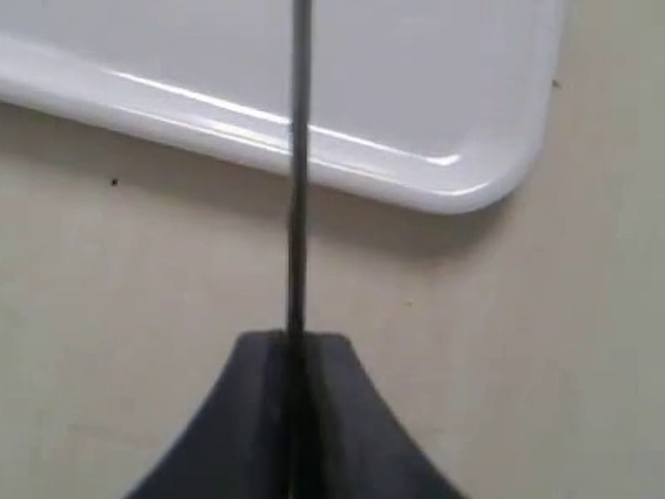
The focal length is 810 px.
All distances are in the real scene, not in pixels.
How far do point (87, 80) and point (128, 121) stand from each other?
0.017m

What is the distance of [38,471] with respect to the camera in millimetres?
213

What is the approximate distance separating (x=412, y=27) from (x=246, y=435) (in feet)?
0.606

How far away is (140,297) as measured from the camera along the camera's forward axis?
0.223m

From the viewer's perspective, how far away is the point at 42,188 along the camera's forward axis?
0.219 m

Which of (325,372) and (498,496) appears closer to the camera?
(325,372)

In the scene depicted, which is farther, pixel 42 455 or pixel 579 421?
pixel 579 421

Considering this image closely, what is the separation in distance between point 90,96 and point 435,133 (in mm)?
101

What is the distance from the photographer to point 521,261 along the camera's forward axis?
0.250m

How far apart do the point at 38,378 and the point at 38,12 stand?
0.330 ft

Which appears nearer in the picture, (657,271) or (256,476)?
(256,476)

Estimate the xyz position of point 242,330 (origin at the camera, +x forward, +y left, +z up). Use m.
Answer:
(0.229, 0.025, -0.022)

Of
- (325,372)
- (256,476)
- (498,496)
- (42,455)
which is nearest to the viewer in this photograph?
(256,476)

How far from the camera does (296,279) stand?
23.1 centimetres

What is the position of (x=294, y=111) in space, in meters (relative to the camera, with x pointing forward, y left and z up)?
(0.234, 0.011, 0.040)

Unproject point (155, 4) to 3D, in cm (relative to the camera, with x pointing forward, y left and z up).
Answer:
(22.9, 5.1, 7.1)

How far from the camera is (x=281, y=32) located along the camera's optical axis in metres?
0.237

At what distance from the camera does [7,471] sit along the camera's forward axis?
0.212 metres

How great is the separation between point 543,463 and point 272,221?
0.104 m

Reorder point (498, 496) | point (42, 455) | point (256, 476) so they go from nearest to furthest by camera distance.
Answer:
point (256, 476), point (42, 455), point (498, 496)

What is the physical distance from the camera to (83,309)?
8.63 inches

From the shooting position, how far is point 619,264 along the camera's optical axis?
0.257 metres

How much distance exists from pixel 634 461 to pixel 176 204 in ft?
0.502
